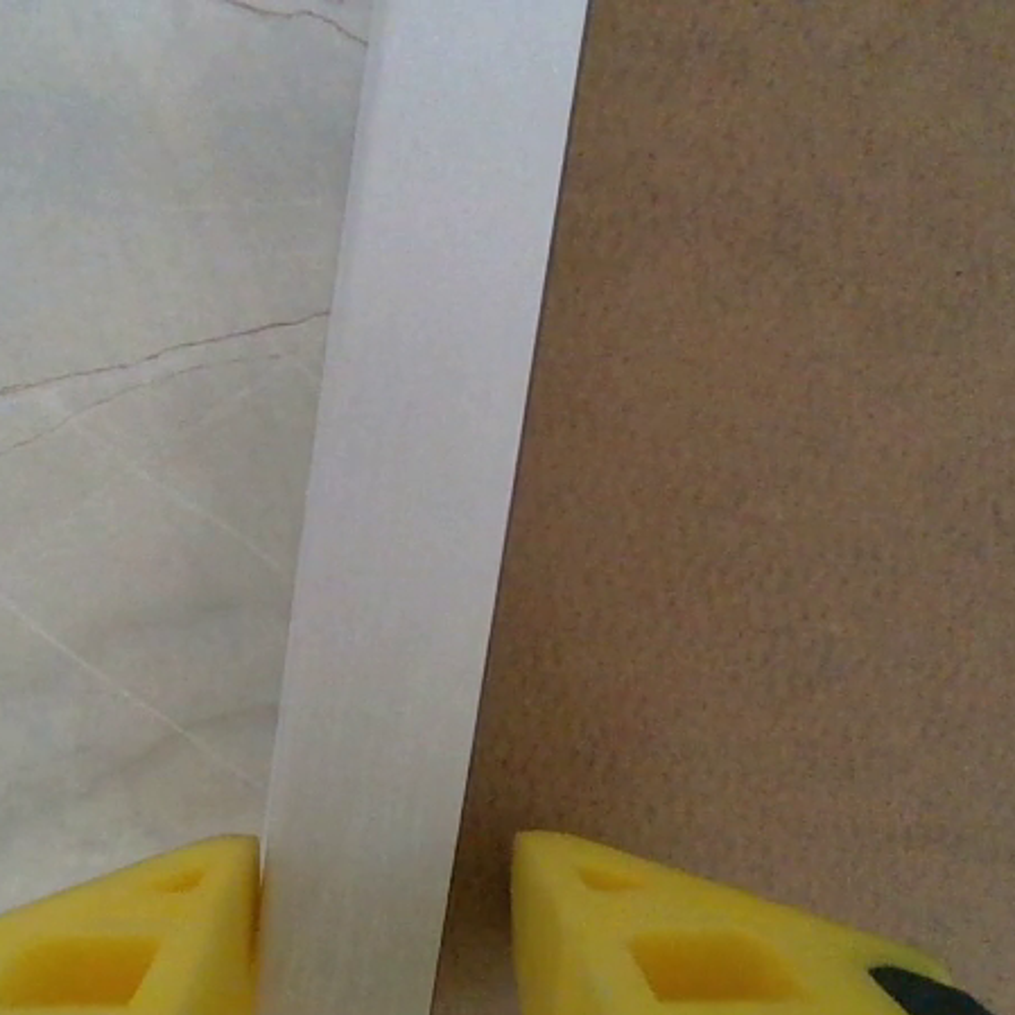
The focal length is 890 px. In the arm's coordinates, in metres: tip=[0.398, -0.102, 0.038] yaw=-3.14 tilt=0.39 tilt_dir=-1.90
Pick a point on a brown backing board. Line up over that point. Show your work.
Brown backing board: pixel (805, 665)
Going straight down, the gripper lands at: (390, 881)
Gap right in the image ≈ 0.056 m
Gap up in the image ≈ 0.018 m
Image right, in the arm's axes = (cos(yaw), sin(yaw)) = (cos(-3.14), sin(-3.14)) = (-1.000, -0.002)
Image up, in the arm's axes = (-sin(yaw), cos(yaw)) = (0.002, -1.000)
Move = gap right × image right + gap up × image up = 0.056 × (-1.000, -0.002) + 0.018 × (0.002, -1.000) = (-0.056, -0.018) m
New position = tip + move = (0.398, -0.102) + (-0.056, -0.018) = (0.342, -0.120) m
Distance to move = √((-0.056)² + (-0.018)²) = 0.059 m
Lined up before moving (within 0.02 m)? 0.059 ≥ 0.02, so no
